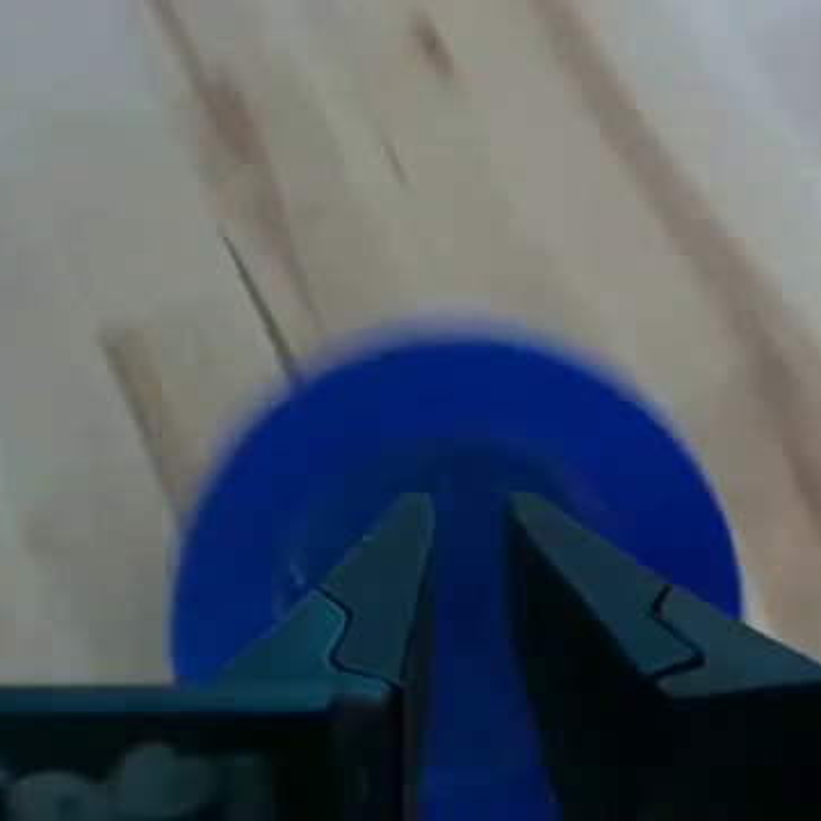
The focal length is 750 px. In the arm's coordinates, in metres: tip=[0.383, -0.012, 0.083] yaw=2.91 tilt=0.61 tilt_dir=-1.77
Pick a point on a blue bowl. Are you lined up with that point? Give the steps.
Blue bowl: at (466, 418)
Where the gripper would land if lowered vertically: (462, 561)
Error right in the picture: about -0.001 m
Error up in the picture: about 0.030 m
Picture right, in the arm's axes = (cos(yaw), sin(yaw)) = (cos(2.91), sin(2.91)) = (-0.973, 0.230)
Picture up, in the arm's axes = (-sin(yaw), cos(yaw)) = (-0.230, -0.973)
Move = error right * picture right + error up * picture up = -0.001 * (-0.973, 0.230) + 0.030 * (-0.230, -0.973) = (-0.006, -0.029) m
Goal = tip + move = (0.383, -0.012) + (-0.006, -0.029) = (0.377, -0.041) m
Distance to move = sqrt((-0.006)^2 + (-0.029)^2) = 0.030 m
Lined up (within 0.02 m)? 0.030 >= 0.02, so no
